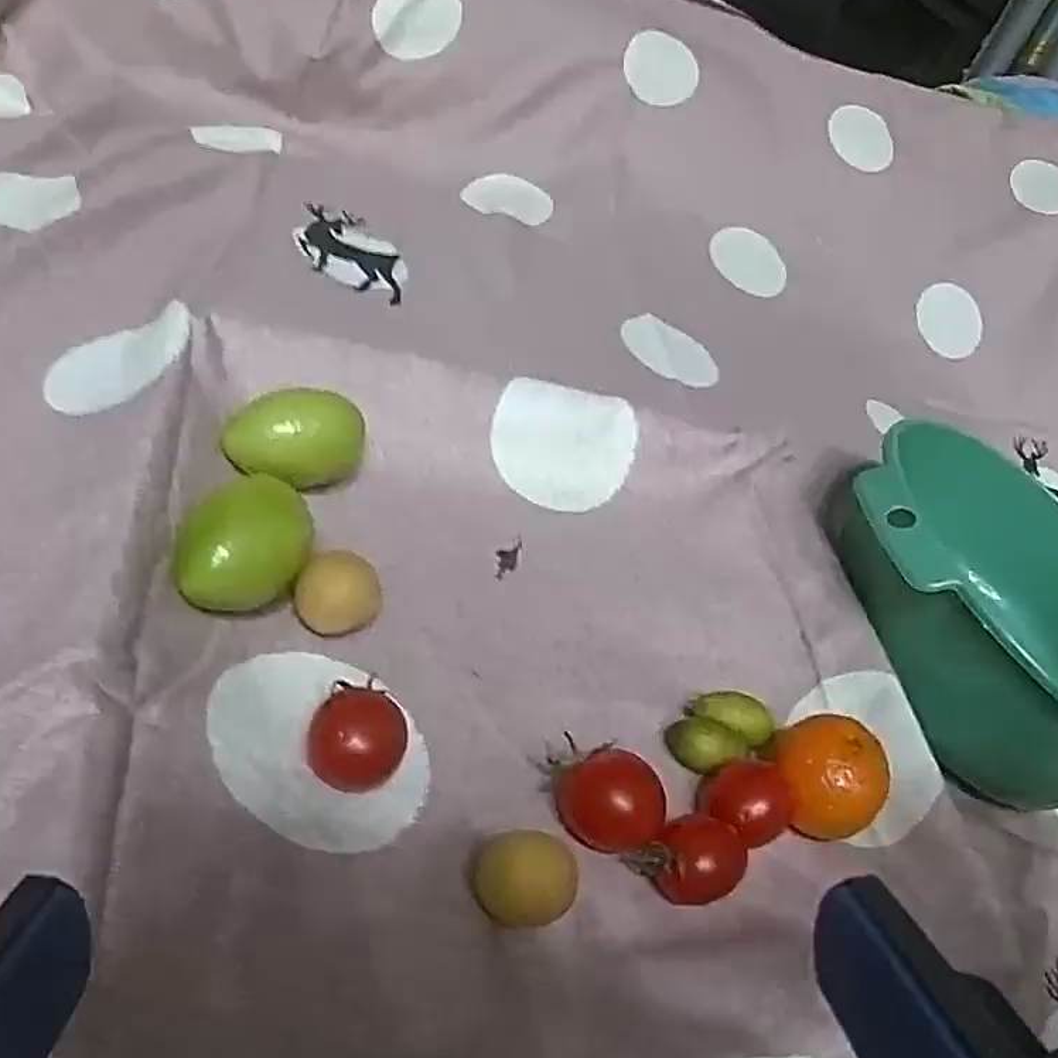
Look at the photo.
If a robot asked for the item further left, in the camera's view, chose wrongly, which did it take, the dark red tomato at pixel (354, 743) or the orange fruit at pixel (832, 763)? The orange fruit
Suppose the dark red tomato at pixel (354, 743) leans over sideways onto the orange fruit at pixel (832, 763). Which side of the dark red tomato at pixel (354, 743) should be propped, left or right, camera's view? Right
